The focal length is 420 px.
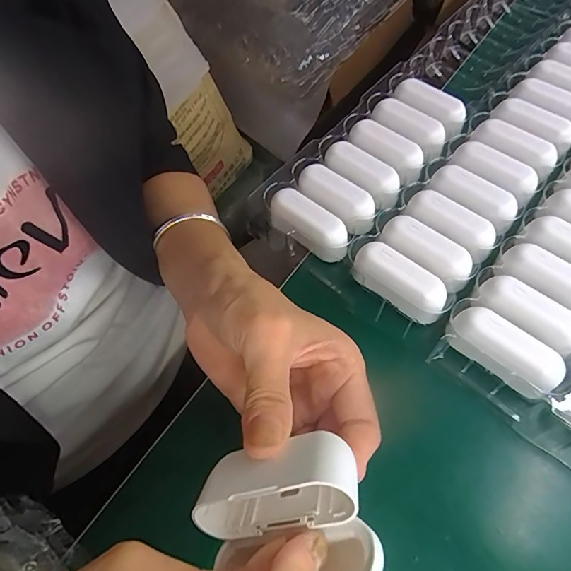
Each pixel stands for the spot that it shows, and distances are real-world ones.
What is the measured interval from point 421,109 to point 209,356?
260 millimetres

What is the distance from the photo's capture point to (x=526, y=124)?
32.5 cm

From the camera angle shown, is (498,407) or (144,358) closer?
(498,407)

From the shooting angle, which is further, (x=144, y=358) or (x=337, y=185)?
(x=144, y=358)

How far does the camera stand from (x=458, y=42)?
1.328 feet

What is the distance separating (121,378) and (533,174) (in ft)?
1.13

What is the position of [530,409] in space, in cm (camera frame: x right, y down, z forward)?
(14.3, 7.2, 24.8)

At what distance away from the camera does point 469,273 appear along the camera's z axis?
0.883 feet

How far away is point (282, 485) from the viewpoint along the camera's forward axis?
0.15 meters

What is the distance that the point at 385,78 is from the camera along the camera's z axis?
0.36 meters

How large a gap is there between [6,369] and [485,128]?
37.3 cm

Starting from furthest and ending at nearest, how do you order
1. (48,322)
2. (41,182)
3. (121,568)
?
(48,322) → (41,182) → (121,568)

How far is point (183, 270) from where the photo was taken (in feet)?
0.87

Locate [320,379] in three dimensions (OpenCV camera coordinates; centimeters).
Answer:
(1.7, 4.7, 21.0)

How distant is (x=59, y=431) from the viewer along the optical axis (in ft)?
1.01

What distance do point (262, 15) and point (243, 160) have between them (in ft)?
0.98

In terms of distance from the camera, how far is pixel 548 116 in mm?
325

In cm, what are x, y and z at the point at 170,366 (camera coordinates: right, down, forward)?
(-10.0, 7.1, 37.0)

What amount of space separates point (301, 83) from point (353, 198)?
0.63m

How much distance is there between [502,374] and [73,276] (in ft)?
0.90

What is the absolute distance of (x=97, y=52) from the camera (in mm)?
209

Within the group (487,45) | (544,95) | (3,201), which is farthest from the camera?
(487,45)

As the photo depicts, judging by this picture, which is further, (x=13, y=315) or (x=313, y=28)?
(x=313, y=28)
